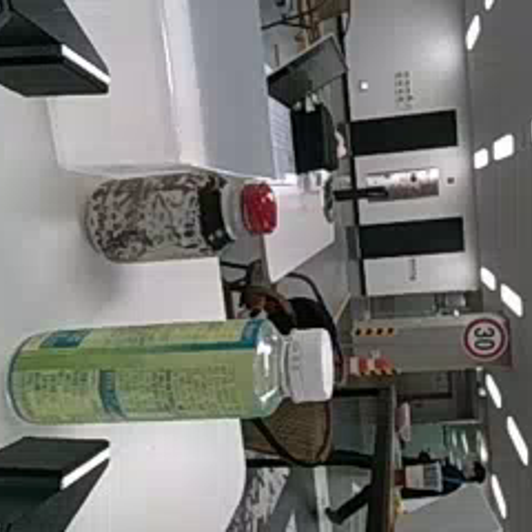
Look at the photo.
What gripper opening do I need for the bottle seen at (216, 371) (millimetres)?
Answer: about 52 mm
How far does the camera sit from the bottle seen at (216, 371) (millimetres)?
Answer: about 250 mm
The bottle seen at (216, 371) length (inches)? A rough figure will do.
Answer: about 7 in
